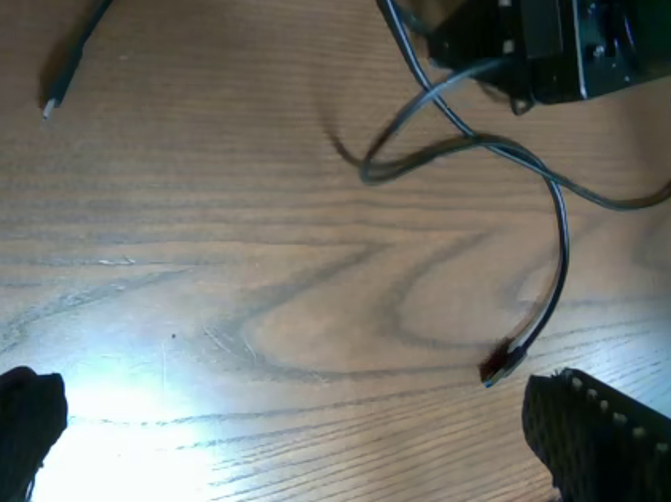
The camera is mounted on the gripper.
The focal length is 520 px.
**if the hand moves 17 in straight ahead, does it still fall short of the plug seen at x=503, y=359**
no

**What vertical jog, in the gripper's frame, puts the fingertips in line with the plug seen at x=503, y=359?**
The gripper should go 164 mm down.

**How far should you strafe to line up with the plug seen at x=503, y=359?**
137 mm to the right, approximately.

